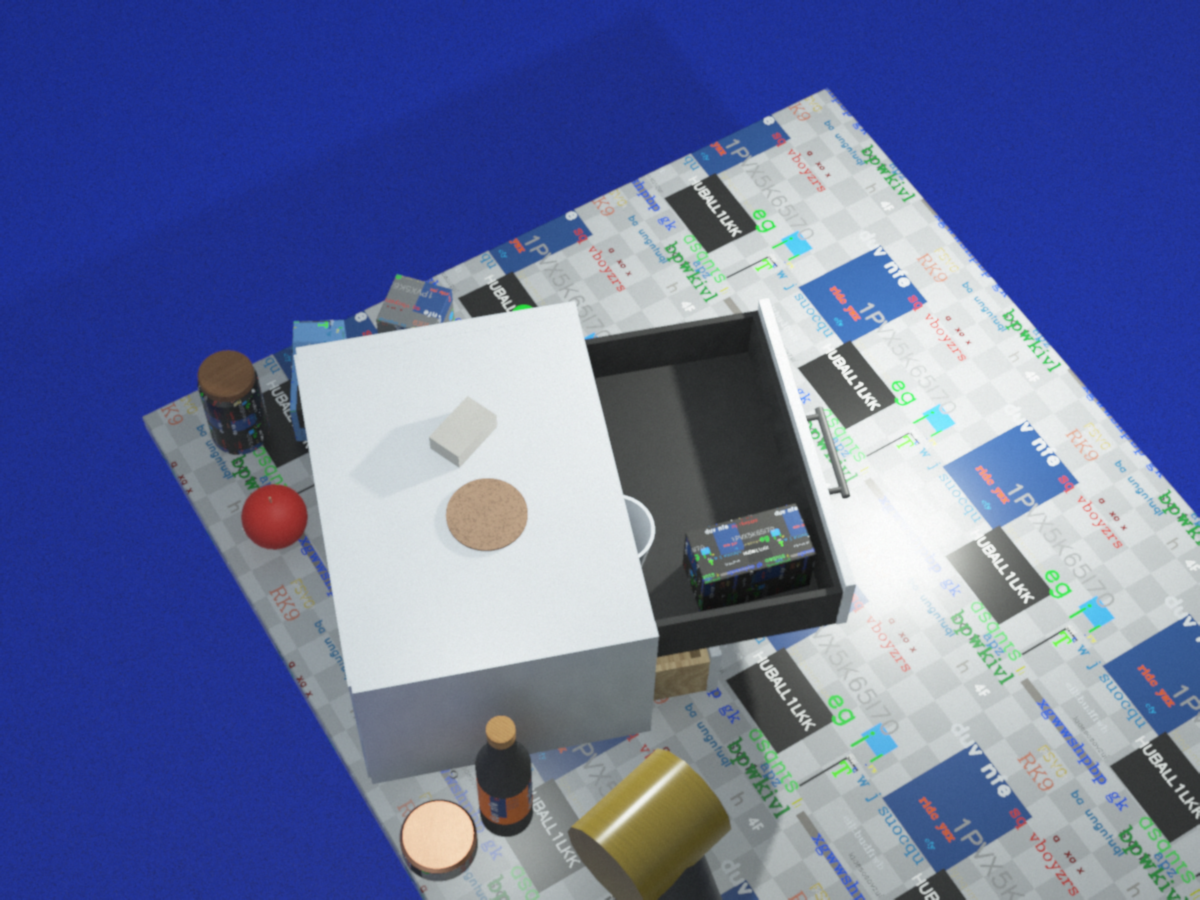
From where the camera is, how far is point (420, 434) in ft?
7.546

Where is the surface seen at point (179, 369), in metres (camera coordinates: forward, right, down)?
(3.669, -0.738, -0.141)

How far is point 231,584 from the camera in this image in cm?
345.3

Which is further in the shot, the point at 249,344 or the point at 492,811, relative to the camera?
the point at 249,344

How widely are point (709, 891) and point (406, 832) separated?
0.478 metres

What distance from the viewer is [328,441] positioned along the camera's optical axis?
7.526ft

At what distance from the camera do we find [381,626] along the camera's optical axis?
2.179m

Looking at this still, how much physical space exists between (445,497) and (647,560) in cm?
24.9

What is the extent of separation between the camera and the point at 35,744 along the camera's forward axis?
10.839 feet

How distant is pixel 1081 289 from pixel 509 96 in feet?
3.718

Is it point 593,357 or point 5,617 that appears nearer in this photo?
point 593,357

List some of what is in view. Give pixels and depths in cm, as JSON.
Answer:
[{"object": "coaster", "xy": [486, 514], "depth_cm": 224.5}, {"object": "jar", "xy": [233, 402], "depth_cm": 246.9}]

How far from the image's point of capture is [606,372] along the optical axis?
2.468m

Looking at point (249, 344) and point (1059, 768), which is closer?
point (1059, 768)

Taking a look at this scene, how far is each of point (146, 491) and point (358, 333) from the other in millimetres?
1014

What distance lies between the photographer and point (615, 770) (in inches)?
93.07

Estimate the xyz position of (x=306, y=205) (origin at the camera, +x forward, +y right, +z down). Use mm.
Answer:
(3857, -541, -451)

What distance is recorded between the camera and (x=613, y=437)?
243.2cm
